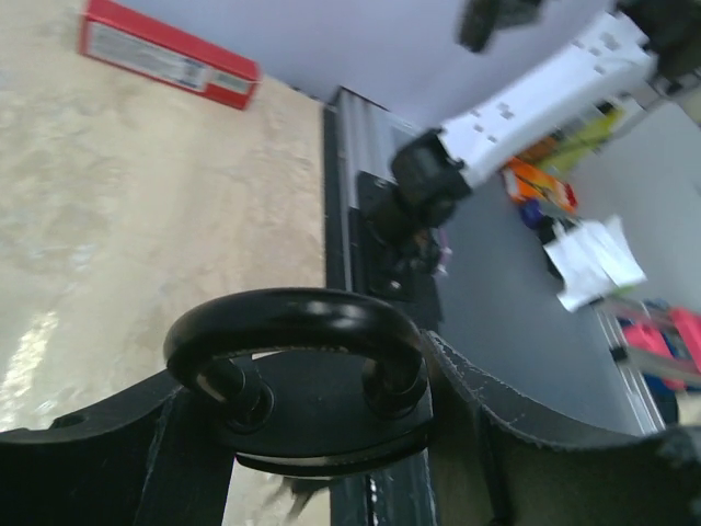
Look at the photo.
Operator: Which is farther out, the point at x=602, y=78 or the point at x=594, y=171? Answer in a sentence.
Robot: The point at x=594, y=171 is further away.
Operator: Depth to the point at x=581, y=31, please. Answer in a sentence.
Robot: It's roughly 662 mm from the lens.
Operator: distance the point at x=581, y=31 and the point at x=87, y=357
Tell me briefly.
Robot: Roughly 784 mm in a straight line.
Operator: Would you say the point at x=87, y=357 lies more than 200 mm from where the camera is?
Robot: yes
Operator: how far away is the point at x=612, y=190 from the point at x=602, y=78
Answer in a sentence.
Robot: The distance is about 2313 mm.
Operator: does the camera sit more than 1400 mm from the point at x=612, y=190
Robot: yes
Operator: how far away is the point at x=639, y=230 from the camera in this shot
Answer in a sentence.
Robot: I'd say 2166 mm.
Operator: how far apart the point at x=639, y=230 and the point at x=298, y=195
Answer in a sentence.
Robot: It's about 2236 mm.
